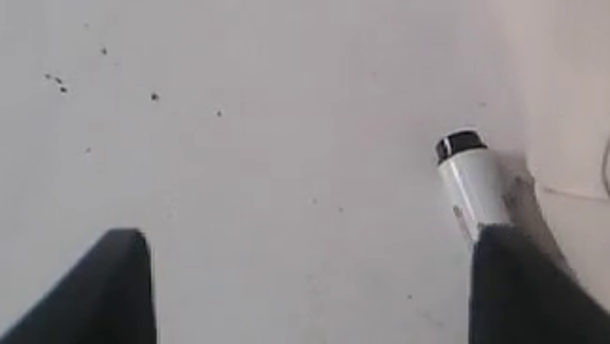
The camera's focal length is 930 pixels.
The white marker at 465,188: how far in front of the fingers, along the direction the hand points?
[a] 5.0 cm [b] 2.4 cm [c] 1.1 cm [d] 10.5 cm
[d] 10.5 cm
Should the end effector go left or right so it's aligned with the white marker at 465,188?
[a] right [b] left
[a] right
